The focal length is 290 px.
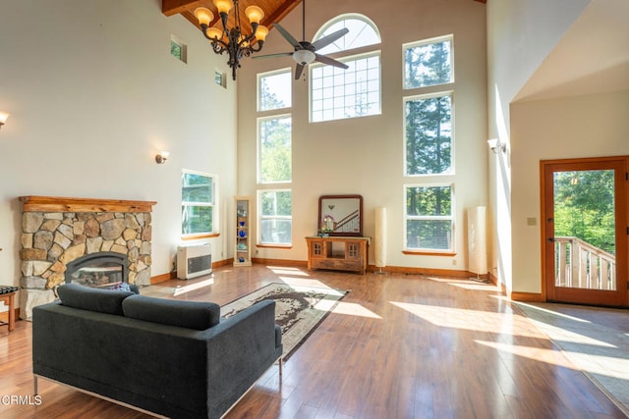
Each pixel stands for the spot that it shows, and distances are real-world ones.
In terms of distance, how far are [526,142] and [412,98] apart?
2641 mm

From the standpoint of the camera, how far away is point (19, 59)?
3.50 meters

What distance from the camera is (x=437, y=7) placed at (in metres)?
5.96

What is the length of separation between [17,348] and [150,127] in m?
3.73

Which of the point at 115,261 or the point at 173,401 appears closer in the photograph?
the point at 173,401

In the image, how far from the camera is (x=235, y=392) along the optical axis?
1.70 m

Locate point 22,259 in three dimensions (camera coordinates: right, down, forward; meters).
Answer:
(-3.61, 0.62, 3.54)

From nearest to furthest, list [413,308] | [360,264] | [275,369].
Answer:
[275,369] < [413,308] < [360,264]

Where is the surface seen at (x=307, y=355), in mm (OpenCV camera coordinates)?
(-68, 1348, 2637)

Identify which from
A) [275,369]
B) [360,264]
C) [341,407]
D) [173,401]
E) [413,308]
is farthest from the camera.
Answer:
[360,264]

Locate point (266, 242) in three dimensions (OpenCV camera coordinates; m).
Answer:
(-1.23, 0.86, 7.41)

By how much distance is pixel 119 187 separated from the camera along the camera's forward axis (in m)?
4.67

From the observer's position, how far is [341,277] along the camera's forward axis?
584cm

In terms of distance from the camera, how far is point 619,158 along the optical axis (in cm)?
388

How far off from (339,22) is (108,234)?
6.63m

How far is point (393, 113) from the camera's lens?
626cm

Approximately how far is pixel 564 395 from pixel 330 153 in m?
5.58

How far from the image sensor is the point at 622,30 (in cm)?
251

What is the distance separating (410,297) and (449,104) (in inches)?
162

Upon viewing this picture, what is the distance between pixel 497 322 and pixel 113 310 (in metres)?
3.90

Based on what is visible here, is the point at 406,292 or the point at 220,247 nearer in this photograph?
the point at 406,292

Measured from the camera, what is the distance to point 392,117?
20.6 ft

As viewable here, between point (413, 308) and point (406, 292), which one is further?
point (406, 292)
